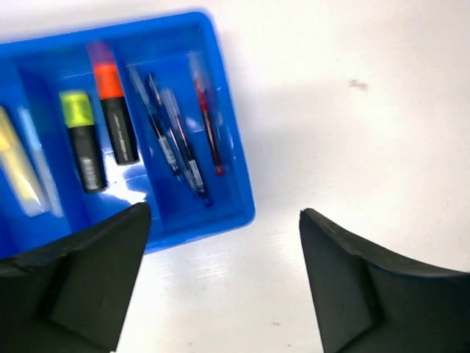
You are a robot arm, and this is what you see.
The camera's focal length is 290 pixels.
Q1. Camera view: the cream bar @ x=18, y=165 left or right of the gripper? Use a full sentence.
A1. To line up with the cream bar @ x=18, y=165, the gripper must shift left.

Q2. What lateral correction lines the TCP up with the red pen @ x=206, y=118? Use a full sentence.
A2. With respect to the gripper tips, the lateral displacement of the red pen @ x=206, y=118 is 2.8 cm to the left.

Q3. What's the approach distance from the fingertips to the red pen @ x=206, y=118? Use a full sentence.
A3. The forward offset of the red pen @ x=206, y=118 from the gripper's fingertips along the gripper's pointing direction is 18.5 cm.

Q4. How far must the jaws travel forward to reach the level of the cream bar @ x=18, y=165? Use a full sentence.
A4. The along-axis distance from the fingertips to the cream bar @ x=18, y=165 works out to 11.2 cm.

